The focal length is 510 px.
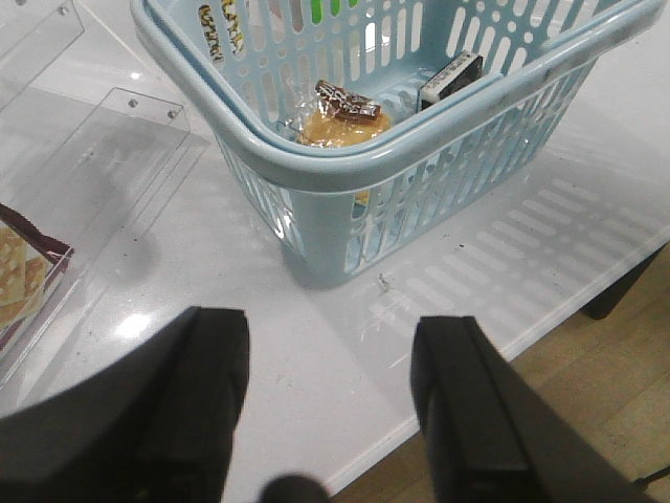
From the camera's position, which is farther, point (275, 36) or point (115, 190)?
point (115, 190)

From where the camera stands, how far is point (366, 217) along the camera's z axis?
1.088 feet

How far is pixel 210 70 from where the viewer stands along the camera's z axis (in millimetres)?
278

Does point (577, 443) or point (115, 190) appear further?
point (115, 190)

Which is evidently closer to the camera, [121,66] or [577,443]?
[577,443]

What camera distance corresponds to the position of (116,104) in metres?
0.540

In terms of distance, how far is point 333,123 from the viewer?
0.442 metres

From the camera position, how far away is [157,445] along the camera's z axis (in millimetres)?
76

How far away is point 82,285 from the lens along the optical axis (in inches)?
16.50

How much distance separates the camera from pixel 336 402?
36.4 centimetres

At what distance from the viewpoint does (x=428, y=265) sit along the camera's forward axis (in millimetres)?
425

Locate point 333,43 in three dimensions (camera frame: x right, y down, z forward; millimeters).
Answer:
(-2, -167, 467)

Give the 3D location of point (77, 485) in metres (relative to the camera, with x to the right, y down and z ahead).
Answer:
(-0.031, 0.031, 0.063)

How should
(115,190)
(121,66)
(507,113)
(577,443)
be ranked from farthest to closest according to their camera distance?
(121,66), (115,190), (507,113), (577,443)

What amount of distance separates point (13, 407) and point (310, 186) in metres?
0.284

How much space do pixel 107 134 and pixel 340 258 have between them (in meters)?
0.298

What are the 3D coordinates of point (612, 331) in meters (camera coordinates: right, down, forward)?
(0.657, 0.245, 1.229)

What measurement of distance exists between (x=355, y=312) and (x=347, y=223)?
105mm

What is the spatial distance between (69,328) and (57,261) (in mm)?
53

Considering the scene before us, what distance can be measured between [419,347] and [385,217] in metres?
0.252

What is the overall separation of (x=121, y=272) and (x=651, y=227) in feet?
1.469

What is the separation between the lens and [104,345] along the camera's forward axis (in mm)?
390

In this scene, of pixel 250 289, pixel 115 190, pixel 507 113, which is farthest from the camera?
pixel 115 190
